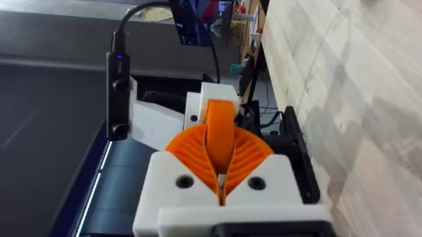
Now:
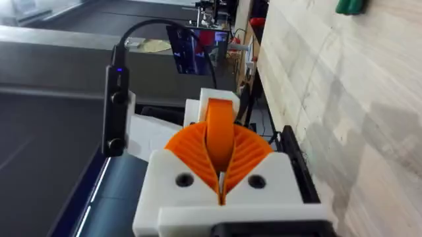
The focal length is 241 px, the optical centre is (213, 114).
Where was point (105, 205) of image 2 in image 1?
[115, 172]
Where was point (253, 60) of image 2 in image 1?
[258, 31]
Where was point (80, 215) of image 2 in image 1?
[91, 181]
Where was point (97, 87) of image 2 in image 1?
[100, 59]
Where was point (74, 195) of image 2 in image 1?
[84, 164]
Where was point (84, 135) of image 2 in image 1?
[89, 106]
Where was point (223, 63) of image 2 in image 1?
[228, 33]
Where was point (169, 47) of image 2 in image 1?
[171, 15]
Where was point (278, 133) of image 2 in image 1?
[280, 113]
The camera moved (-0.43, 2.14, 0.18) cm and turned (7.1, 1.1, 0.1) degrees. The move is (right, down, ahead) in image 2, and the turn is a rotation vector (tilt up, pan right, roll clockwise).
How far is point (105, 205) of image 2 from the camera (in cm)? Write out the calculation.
Same point in image 1: (115, 172)
Lens distortion: small
With the camera's turn undone = (115, 172) rotated by (-7.1, -1.1, -0.1) degrees = (106, 206)
Shift in x = 106 − 105 = 1 px, too small to triangulate
Depth by eye ≈ 328.9 cm
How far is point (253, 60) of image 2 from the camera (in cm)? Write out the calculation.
Same point in image 1: (258, 31)
Lens distortion: small
With the camera's turn undone = (258, 31) rotated by (-7.1, -1.1, -0.1) degrees = (252, 63)
Shift in y = 63 − 60 = 3 px, too small to triangulate
Depth by eye ≈ 141.9 cm
